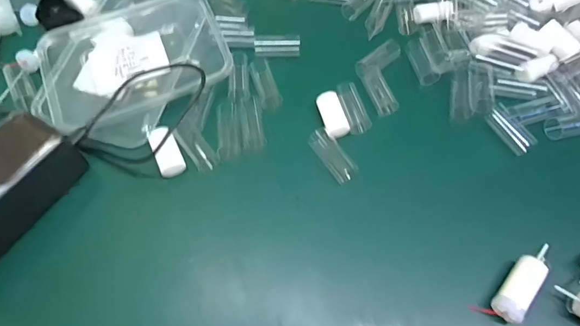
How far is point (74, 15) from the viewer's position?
42.6cm

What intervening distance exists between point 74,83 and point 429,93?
0.347 m

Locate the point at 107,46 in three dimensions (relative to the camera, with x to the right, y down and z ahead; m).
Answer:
(-0.183, -0.117, 0.383)

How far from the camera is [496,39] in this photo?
38.9cm

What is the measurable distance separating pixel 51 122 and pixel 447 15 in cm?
41.1

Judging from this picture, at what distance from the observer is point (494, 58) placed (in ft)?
1.284

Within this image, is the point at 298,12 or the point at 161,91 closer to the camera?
the point at 161,91

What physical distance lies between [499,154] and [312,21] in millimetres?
247

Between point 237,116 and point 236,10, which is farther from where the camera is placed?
point 236,10

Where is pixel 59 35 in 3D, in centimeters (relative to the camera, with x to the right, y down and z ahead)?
(-23.5, -13.1, 39.0)

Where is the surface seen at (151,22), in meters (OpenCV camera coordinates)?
(-0.144, -0.148, 0.398)

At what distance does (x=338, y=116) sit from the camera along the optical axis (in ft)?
1.172

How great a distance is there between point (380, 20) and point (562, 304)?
31.5 centimetres

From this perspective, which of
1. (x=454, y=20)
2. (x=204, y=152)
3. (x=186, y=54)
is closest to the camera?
(x=204, y=152)

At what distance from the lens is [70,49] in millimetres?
383

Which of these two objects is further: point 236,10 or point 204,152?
point 236,10

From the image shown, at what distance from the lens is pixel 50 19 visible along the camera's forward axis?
1.387ft

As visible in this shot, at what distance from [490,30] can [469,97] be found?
0.081 m

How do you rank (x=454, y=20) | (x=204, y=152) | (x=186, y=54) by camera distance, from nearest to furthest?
(x=204, y=152) < (x=186, y=54) < (x=454, y=20)

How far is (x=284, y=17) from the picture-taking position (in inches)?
17.50

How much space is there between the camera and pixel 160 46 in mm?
375

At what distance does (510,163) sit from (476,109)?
0.194 feet

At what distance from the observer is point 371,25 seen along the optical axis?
423mm
